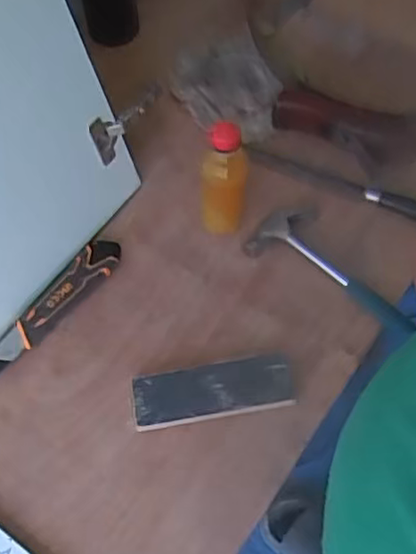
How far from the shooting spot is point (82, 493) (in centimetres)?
69.2

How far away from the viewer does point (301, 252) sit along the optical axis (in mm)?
803

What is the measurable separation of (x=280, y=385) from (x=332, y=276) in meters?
0.156

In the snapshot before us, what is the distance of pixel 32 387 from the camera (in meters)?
0.745

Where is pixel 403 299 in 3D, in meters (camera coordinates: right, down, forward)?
(0.230, 0.027, 0.777)

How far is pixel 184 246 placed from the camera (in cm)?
83.6

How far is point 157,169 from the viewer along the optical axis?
886mm

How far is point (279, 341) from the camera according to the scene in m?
0.762

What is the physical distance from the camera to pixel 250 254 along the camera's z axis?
0.814 m

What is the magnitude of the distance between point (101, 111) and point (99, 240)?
0.161m

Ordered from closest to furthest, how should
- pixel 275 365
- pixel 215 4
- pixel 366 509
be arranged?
pixel 366 509
pixel 275 365
pixel 215 4

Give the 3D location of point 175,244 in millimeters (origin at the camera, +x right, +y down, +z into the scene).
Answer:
(-43, -41, 838)

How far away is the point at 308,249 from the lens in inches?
31.82

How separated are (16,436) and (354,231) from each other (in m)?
0.471

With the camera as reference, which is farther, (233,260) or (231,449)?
(233,260)

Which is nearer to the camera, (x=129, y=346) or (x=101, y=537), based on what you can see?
(x=101, y=537)

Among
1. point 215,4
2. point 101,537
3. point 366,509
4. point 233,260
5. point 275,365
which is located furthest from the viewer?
point 215,4

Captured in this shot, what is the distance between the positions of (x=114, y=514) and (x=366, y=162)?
0.540 meters

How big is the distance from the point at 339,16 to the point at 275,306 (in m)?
0.510

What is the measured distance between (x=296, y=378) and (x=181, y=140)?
0.367m

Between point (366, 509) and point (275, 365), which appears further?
point (275, 365)

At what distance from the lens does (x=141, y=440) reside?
71.5cm

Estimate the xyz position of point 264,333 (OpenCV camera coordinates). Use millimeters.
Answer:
(65, 67, 765)
